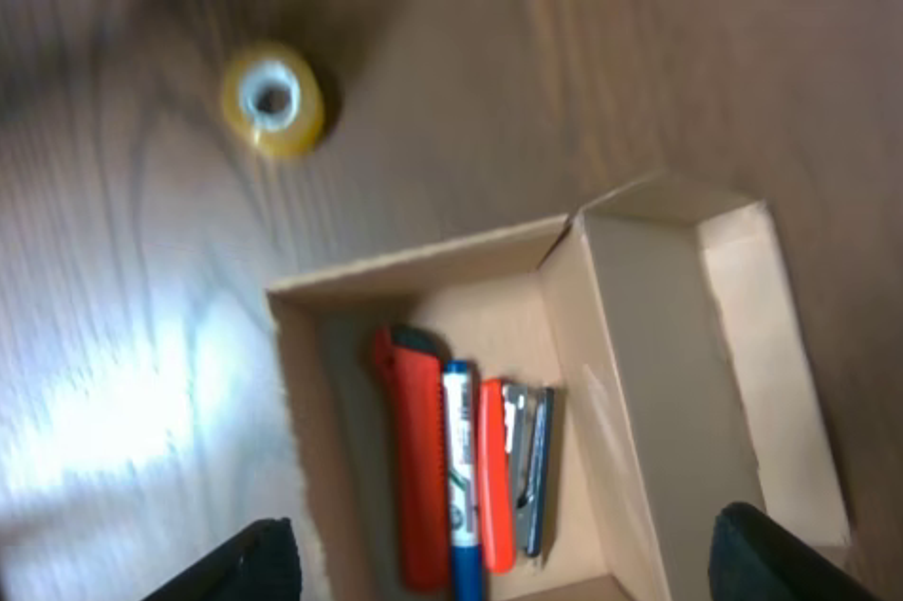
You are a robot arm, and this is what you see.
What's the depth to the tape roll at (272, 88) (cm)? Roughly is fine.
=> 35
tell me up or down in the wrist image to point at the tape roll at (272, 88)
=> up
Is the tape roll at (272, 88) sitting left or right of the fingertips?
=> left
